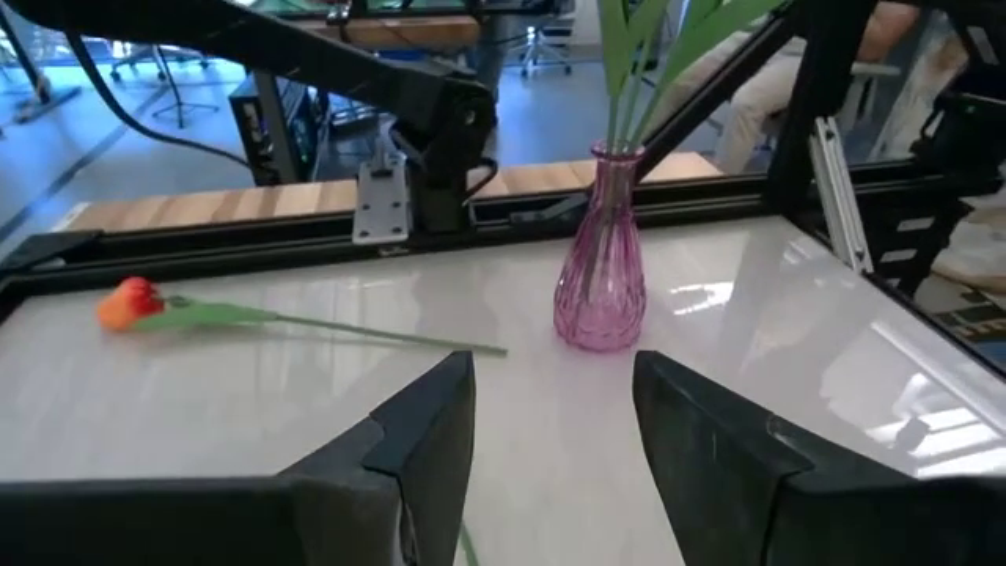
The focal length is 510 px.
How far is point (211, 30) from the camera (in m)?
0.330
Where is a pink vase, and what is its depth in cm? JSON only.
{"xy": [599, 312], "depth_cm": 35.1}
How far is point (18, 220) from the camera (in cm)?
218.5
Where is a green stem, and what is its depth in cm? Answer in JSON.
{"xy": [417, 338], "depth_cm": 38.2}
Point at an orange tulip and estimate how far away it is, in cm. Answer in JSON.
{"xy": [134, 301], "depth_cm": 38.1}
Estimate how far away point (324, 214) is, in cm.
50.8
